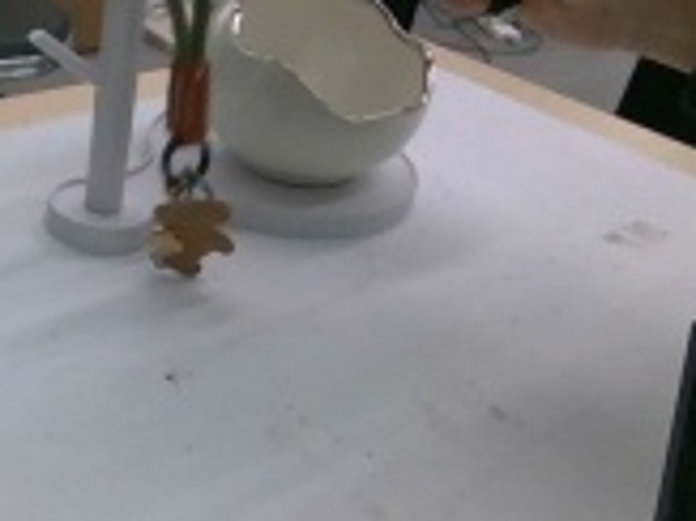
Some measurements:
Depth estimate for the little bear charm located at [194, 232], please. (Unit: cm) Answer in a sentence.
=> It's 45.0 centimeters away.
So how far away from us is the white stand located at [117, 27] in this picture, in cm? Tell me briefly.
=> 43.0 centimeters or so.
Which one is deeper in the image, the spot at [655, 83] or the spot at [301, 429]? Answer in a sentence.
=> It's the spot at [655, 83].
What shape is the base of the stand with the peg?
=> The base is round, like a flat disc.
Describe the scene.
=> A white tabletop with a light wood-coloured edge holds a pale bowl on a round base and a white stand with a peg. A brown charm hangs from a strap in front of them. Some cables and part of a person's arm or hand can be seen in the background.
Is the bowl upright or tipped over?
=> The bowl is upright.
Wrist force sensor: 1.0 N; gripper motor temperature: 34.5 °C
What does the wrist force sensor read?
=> The wrist force sensor reads 1.0 N.
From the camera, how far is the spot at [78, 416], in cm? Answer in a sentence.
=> It's 36.2 centimeters away.
